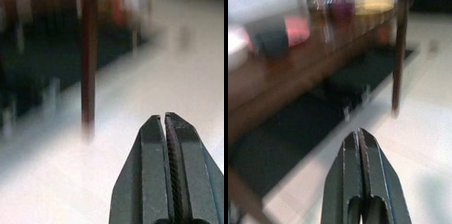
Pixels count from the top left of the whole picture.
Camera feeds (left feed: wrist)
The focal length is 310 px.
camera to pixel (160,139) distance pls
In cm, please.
Pixel (160,139) sits about 8.9 centimetres away.
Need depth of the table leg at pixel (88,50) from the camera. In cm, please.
105.3 centimetres.
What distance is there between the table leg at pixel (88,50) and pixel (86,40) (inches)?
I get 1.5 inches.
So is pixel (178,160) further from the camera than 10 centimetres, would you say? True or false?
False
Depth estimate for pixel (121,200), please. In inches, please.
Approximately 3.0 inches.
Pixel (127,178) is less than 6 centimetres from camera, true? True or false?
False
